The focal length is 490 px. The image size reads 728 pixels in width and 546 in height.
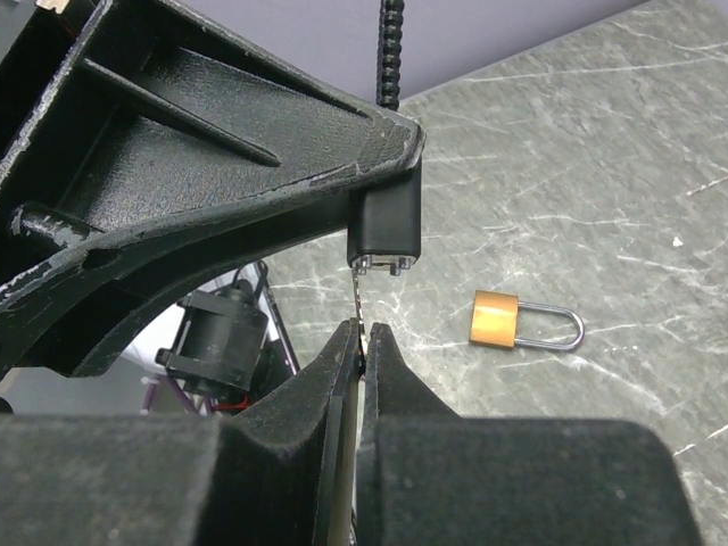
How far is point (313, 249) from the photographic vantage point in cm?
58.1

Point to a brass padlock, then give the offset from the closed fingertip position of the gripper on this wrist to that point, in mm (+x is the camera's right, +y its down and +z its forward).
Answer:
[514, 320], offset (154, 30, 350)

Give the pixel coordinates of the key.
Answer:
(357,297)

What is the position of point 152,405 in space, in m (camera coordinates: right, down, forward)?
(-0.219, 0.138, 0.521)

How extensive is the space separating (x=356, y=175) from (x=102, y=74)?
63 mm

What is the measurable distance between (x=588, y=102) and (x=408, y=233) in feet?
1.983

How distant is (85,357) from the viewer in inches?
6.06

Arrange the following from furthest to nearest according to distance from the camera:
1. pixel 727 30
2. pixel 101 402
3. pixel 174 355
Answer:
pixel 727 30, pixel 101 402, pixel 174 355

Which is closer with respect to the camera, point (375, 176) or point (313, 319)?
point (375, 176)

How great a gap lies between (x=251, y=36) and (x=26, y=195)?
0.484m

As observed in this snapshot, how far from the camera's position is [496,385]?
493 millimetres

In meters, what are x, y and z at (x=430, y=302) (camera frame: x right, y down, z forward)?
(0.073, 0.032, 0.537)

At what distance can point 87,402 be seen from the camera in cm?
53.3

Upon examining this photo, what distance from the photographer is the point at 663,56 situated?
63.7 cm

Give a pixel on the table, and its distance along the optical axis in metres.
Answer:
(633,171), 0.573 metres

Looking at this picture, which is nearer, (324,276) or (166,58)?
(166,58)

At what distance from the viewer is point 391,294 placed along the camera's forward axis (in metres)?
0.547

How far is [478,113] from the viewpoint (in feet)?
2.080

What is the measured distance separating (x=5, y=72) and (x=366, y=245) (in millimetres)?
93

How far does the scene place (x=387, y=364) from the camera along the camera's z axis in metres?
0.105
